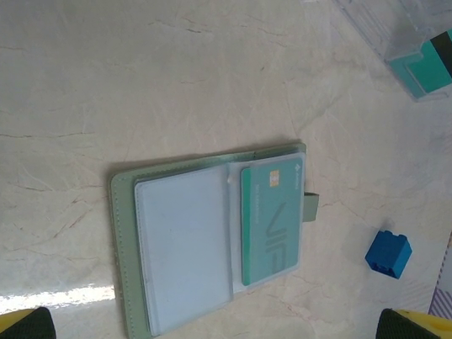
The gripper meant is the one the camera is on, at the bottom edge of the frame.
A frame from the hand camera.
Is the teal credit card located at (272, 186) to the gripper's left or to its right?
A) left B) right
B
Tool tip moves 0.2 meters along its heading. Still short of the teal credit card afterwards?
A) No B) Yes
A
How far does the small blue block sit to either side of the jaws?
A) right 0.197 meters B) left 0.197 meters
A
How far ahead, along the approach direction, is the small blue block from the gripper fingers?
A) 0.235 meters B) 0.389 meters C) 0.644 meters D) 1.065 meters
A
